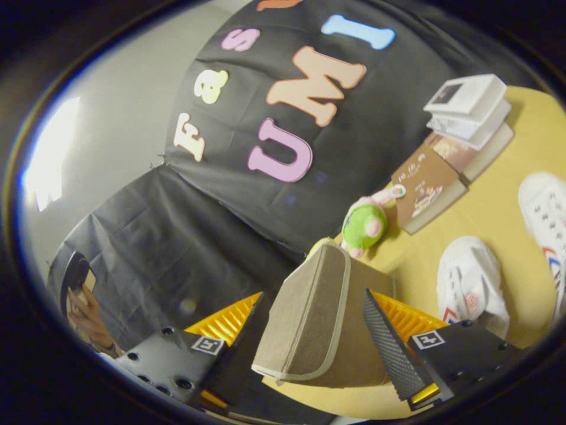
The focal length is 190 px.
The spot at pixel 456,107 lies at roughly 21 cm from the camera.
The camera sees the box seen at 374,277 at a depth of 29 cm.
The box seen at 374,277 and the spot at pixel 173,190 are 125 cm apart.
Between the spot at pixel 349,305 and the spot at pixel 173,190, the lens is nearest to the spot at pixel 349,305.
